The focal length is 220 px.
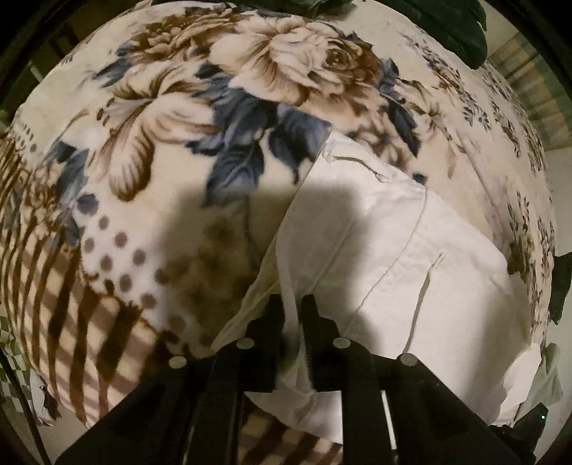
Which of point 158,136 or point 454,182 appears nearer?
point 158,136

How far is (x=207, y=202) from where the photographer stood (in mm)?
130

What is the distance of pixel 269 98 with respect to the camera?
15.3cm

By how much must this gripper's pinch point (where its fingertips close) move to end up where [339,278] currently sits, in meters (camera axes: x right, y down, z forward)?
(0.032, -0.013, 0.000)

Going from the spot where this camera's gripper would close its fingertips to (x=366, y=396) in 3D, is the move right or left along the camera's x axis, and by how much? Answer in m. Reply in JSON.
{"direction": "right", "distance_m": 0.023}

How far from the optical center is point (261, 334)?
8.1 centimetres

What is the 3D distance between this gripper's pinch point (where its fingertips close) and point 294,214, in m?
0.052

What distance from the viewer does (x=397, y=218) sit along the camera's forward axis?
0.470ft

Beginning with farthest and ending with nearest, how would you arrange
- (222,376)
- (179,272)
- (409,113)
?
(409,113) > (179,272) > (222,376)

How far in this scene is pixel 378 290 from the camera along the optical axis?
0.441 feet

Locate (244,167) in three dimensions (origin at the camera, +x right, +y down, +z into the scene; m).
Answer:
(-0.028, -0.049, 0.138)

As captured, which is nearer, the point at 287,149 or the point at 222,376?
the point at 222,376

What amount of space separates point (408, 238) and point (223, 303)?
5.17 inches

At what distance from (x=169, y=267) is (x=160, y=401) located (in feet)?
0.274

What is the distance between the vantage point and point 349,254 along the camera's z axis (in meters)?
0.135

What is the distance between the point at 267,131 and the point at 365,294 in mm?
130

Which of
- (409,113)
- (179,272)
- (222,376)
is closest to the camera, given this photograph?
(222,376)

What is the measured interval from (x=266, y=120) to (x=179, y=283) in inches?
5.04

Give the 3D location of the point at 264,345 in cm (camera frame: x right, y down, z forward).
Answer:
(-0.8, 3.8, 7.5)

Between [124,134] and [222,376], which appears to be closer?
[222,376]

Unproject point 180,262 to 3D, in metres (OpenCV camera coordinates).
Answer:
(-0.063, 0.012, 0.120)

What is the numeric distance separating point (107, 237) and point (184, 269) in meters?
0.063

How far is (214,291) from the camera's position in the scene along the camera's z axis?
12.2cm

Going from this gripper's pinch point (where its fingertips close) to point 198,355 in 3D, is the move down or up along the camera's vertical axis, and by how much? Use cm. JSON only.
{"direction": "down", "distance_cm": 3.3}

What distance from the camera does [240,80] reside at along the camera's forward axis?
155 millimetres

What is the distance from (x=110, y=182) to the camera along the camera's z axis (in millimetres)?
119

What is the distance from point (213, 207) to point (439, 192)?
0.203 meters
